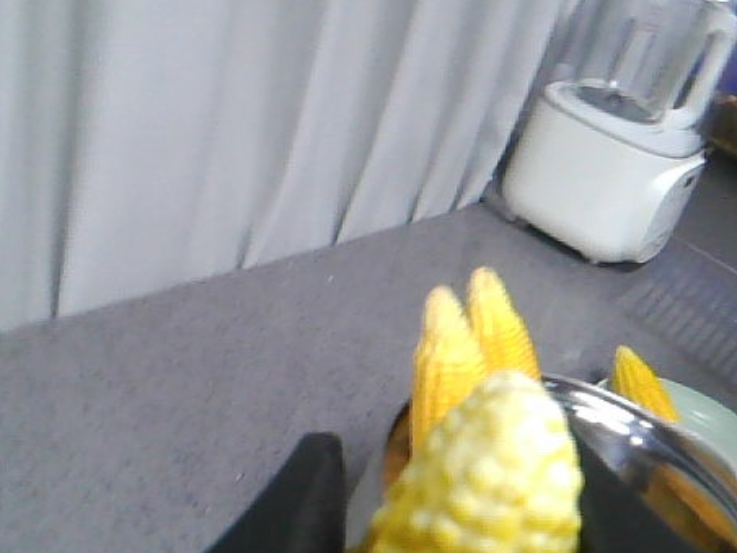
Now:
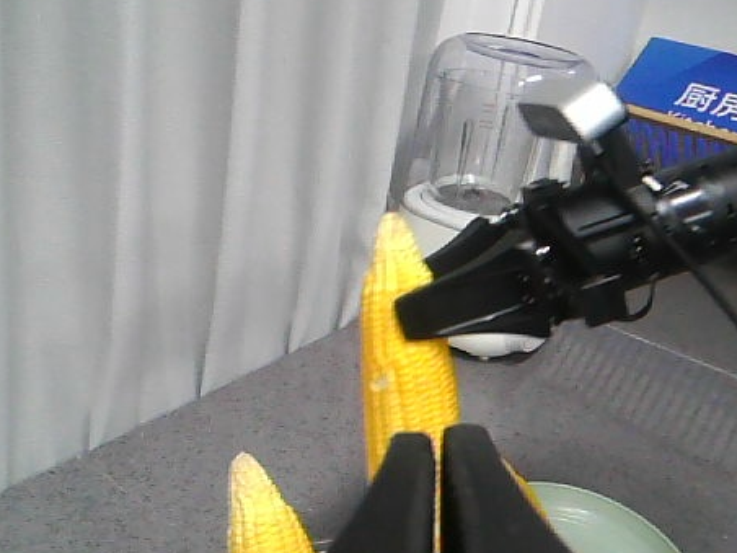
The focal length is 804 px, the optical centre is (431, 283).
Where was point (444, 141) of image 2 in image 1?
[597, 40]
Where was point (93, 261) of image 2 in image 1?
[285, 89]
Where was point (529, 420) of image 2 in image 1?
[635, 326]
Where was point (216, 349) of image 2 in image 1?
[357, 203]
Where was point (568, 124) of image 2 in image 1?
moved
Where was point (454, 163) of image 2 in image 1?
[604, 66]
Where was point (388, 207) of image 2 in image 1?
[527, 99]
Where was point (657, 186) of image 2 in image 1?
moved
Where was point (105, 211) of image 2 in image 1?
[307, 40]
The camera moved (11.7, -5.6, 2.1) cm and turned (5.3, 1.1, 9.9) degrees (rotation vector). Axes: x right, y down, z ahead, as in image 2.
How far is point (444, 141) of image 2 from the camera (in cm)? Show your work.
In image 1: (597, 40)
Lens distortion: small
Corrected for the turn = (597, 40) rotated by (-5.3, -1.1, -9.9) degrees = (541, 97)
Parallax in x = 541 - 444 = 97 px
Pixels from centre = 541 - 431 = 110 px
Depth = (focal length * move right - pixels from centre * move ahead) / parallax = (804 * 11.7 - 110 * 2.1) / 97 = (9406.8 - 231) / 97 = 9175.8 / 97 = 94.6 cm
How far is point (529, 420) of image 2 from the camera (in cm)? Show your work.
In image 1: (635, 326)
Lens distortion: small
Corrected for the turn = (635, 326) rotated by (-5.3, -1.1, -9.9) degrees = (631, 366)
Parallax in x = 631 - 529 = 102 px
Pixels from centre = 631 - 431 = 200 px
Depth = (focal length * move right - pixels from centre * move ahead) / parallax = (804 * 11.7 - 200 * 2.1) / 102 = (9406.8 - 420) / 102 = 8986.8 / 102 = 88.1 cm
